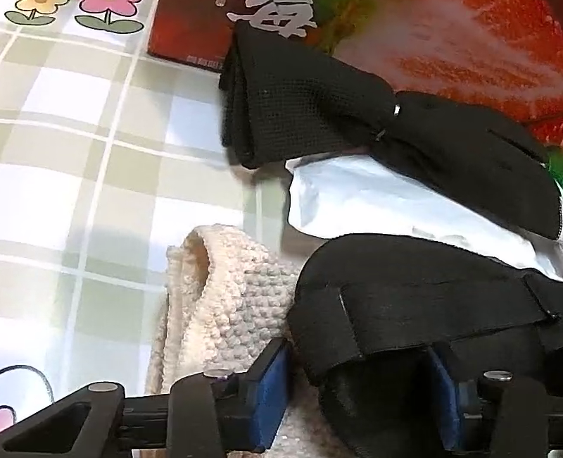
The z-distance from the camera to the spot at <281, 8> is 23.3 cm.
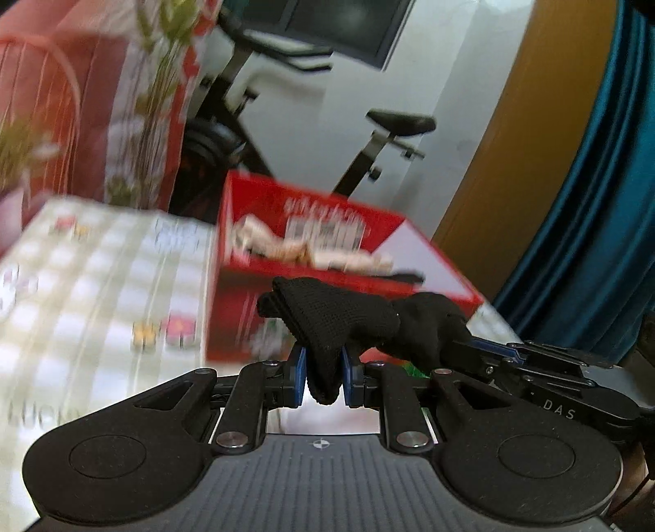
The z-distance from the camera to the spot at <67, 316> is 24.9 cm.
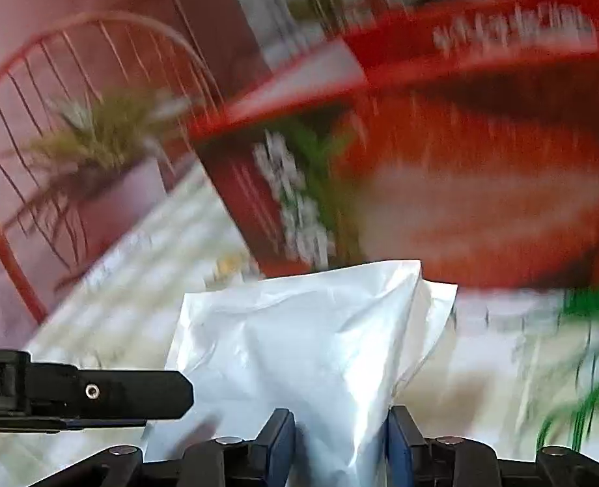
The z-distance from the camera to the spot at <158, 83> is 69.6 cm.
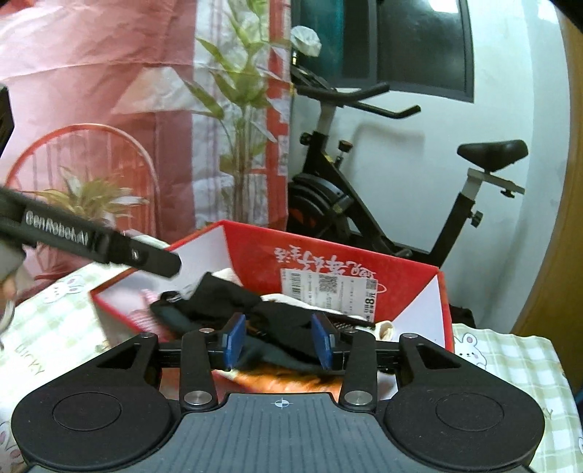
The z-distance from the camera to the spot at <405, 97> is 93.4 cm.
